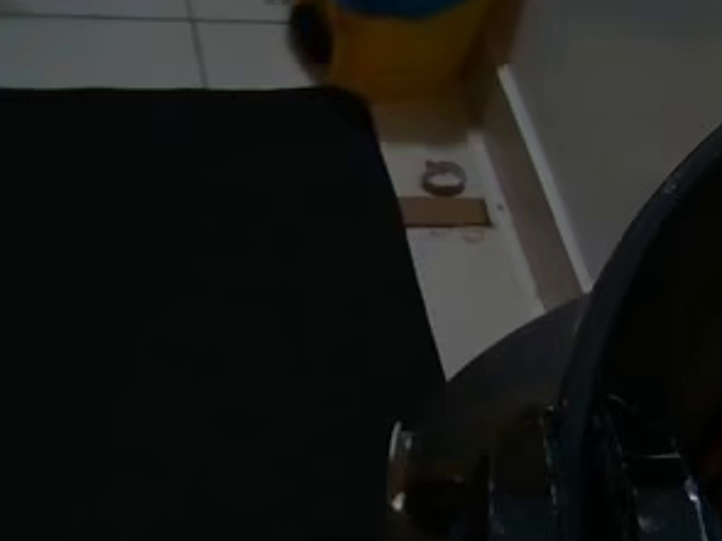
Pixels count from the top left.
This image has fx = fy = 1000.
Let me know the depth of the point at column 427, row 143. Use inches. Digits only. 51.1
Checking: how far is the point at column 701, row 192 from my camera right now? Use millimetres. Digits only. 119
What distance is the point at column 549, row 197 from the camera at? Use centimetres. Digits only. 117.9
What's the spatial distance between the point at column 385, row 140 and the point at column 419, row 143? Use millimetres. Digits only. 46
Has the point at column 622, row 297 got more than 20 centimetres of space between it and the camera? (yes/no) no
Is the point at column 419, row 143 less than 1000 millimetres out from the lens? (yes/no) no
